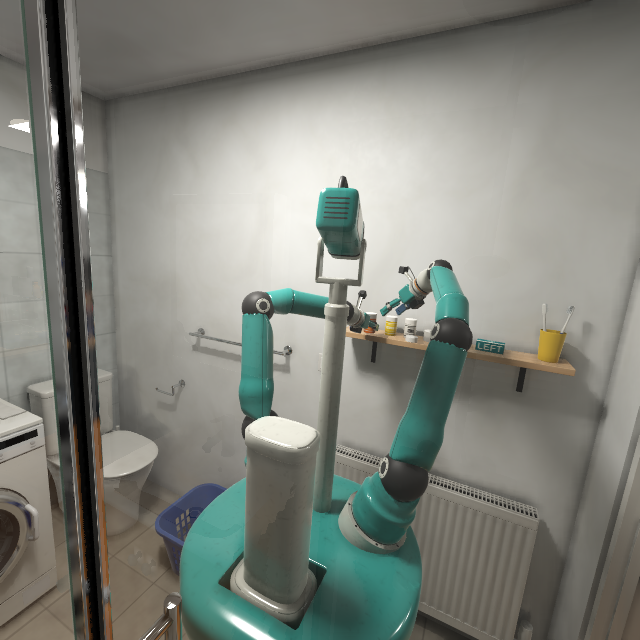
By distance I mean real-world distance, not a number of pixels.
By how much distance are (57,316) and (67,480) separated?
18.5 centimetres

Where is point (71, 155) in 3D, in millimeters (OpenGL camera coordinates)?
(-228, 151, -306)

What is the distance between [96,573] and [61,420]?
0.642ft

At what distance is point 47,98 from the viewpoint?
0.294 metres

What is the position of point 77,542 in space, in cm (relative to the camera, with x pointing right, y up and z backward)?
(-27.5, -25.2, -37.9)

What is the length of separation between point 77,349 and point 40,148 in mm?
192

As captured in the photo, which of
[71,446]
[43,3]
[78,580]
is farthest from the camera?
[78,580]

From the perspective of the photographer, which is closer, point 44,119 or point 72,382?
point 44,119

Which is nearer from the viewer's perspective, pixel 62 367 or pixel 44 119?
pixel 44 119

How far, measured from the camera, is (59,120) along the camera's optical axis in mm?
304

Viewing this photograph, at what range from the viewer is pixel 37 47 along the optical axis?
287mm

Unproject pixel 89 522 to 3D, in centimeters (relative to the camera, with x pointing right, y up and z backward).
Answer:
(-26.5, -23.3, -38.4)

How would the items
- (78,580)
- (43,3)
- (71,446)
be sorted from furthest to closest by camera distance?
(78,580) → (71,446) → (43,3)

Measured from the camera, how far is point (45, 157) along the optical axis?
0.304 meters

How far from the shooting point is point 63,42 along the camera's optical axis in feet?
0.951

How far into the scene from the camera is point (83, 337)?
33.8cm

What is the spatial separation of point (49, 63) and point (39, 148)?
0.071m

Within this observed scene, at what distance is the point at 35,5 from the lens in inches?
11.05

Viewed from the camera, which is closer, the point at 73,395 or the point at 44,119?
the point at 44,119

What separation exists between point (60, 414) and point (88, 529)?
144mm

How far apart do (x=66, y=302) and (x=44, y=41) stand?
22.6 cm

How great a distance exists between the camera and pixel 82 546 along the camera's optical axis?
38.1 centimetres

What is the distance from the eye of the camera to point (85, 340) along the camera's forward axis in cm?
33.8
